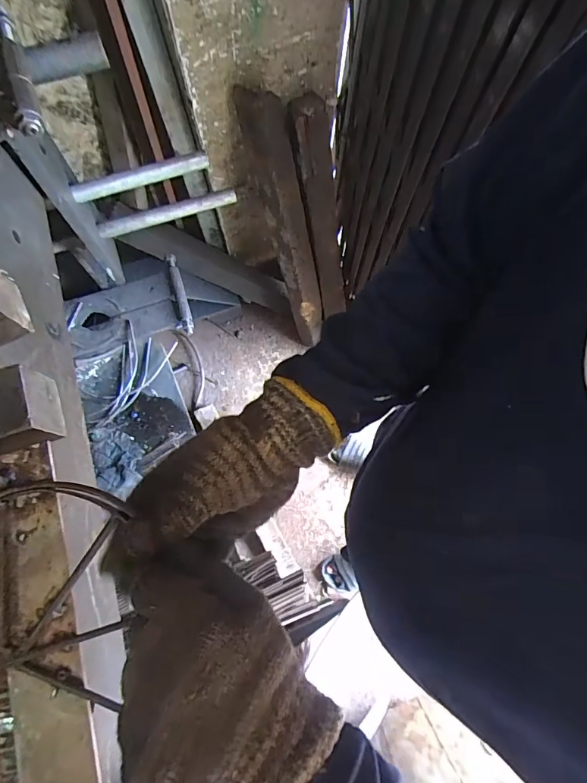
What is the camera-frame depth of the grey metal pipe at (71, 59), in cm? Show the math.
Edge pixels: (27, 68), (104, 49)
Physical size across the view ≈ 9.0 cm
Size in the image = √((104 - 27)² + (68 - 49)²) = 79 px
Focal length ≈ 420 px
Depth = focal length · physical size / size in the image = 420 · 9.0 / 79 = 47.8 cm
